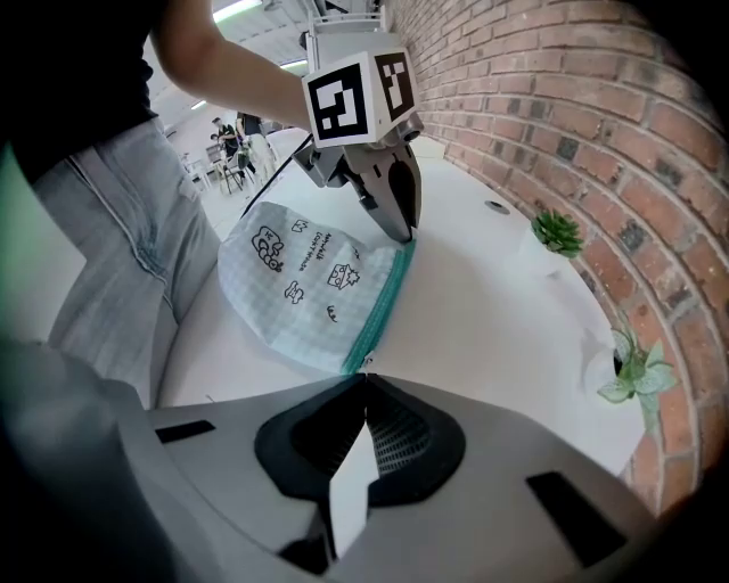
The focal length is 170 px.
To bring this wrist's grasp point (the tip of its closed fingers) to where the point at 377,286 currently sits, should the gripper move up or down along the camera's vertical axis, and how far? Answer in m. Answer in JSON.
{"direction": "up", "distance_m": 0.056}

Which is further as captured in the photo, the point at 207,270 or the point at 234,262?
the point at 207,270

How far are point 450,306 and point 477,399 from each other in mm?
86

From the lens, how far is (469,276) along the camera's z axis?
182 mm

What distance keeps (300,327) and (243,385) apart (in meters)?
0.072

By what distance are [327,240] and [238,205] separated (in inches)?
120.88

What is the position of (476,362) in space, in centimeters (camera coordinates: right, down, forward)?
(9.1, 6.1, 12.3)

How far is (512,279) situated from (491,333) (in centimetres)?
9.2

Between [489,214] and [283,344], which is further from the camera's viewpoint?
[489,214]

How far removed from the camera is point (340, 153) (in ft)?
0.403

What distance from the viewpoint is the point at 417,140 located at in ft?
1.795

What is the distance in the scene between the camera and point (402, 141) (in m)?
0.140

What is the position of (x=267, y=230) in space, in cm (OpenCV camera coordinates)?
(-9.6, -5.7, 14.8)

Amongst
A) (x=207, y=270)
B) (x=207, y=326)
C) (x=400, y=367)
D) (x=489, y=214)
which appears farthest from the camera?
(x=489, y=214)

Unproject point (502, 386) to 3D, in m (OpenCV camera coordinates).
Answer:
(0.111, 0.079, 0.108)

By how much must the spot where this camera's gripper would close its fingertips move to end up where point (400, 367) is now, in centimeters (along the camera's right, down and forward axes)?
(3.3, 0.8, 2.0)

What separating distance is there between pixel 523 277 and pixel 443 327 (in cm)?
14.8

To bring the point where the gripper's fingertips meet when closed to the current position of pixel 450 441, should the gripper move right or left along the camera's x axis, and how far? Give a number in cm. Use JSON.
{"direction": "right", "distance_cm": 3.4}

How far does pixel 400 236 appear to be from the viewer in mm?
199

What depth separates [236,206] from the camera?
2.141 meters

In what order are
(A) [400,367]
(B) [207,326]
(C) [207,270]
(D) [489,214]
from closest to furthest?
(A) [400,367] < (B) [207,326] < (C) [207,270] < (D) [489,214]

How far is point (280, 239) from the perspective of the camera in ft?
0.521

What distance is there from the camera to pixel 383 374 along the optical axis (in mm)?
123

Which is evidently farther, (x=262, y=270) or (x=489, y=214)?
(x=489, y=214)

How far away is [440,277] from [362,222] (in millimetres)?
146

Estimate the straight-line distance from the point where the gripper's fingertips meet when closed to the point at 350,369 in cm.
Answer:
0.9

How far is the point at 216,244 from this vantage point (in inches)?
8.78
